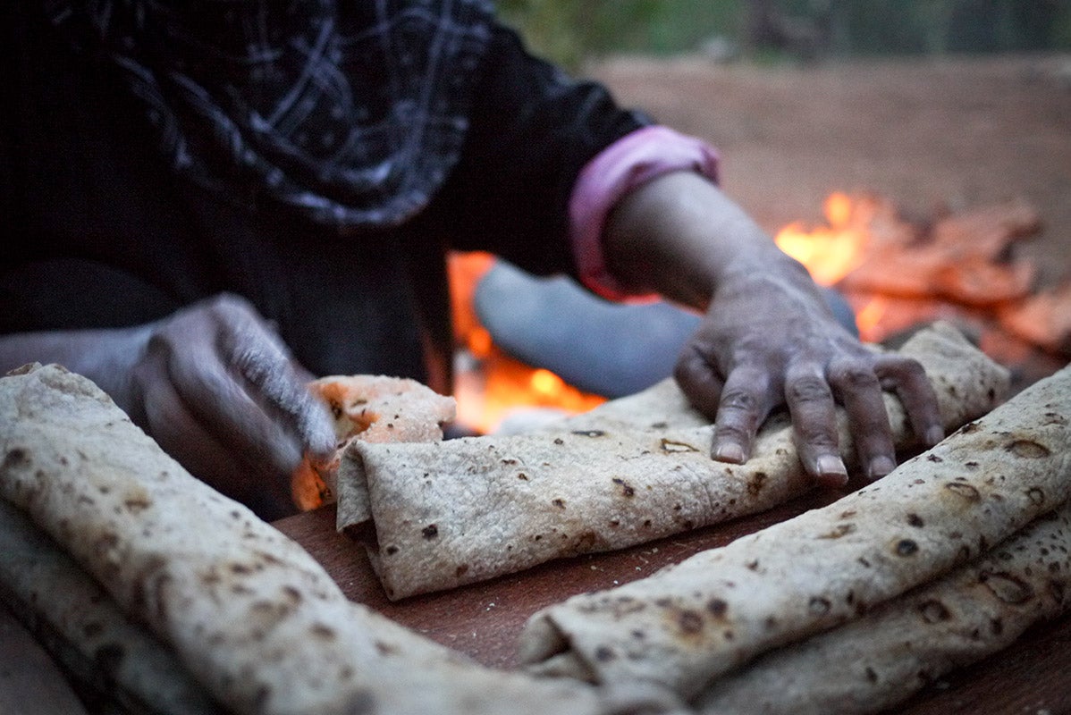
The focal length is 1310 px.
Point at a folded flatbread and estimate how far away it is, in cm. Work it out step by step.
Location: (596, 476)
Edge pixels: (340, 525), (1004, 385)
Size in pixels = √((1004 - 340)² + (525 - 385)²) = 679 px
Physical size ≈ 32.0 cm
Distance from the camera = focal length · physical size / size in pixels = 1310 · 32.0 / 679 = 61.7 cm
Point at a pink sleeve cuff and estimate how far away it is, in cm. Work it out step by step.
Location: (616, 184)
Edge pixels: (577, 272), (671, 130)
Size in pixels = √((671 - 577)² + (272 - 130)²) = 170 px
Physical size ≈ 11.5 cm
Distance from the camera = focal length · physical size / size in pixels = 1310 · 11.5 / 170 = 88.6 cm
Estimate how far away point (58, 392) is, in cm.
58.3
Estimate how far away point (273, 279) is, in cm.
86.3
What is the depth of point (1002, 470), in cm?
59.6
